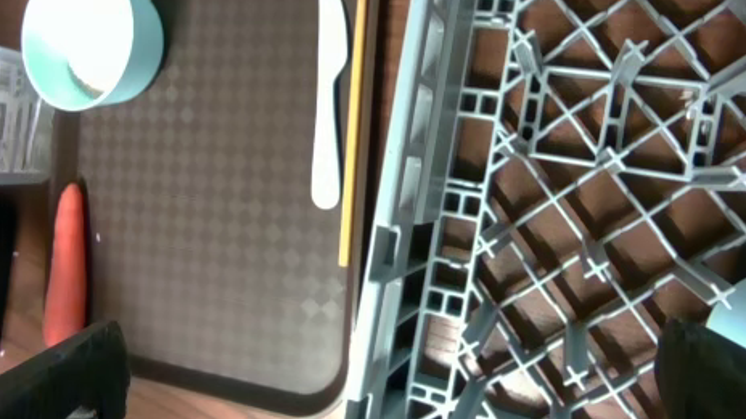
From the hand's current position, the carrot is to the left.
For a straight-on approach to the grey rack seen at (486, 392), shift the end effector 58 mm to the right and 207 mm down.
